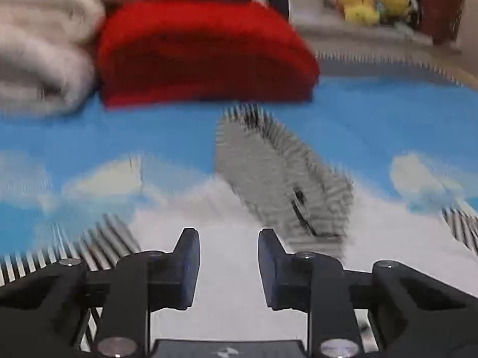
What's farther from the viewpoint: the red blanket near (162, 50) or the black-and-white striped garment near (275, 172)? red blanket
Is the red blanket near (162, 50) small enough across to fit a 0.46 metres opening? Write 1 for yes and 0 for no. 1
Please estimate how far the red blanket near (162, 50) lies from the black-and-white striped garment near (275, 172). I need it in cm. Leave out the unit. 41.7
